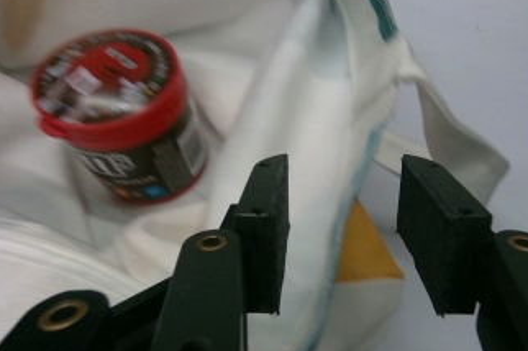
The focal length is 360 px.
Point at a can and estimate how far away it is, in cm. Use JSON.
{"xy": [115, 107], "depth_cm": 14.8}
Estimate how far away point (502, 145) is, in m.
0.24
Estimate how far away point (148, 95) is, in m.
0.15
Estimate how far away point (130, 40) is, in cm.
17.0
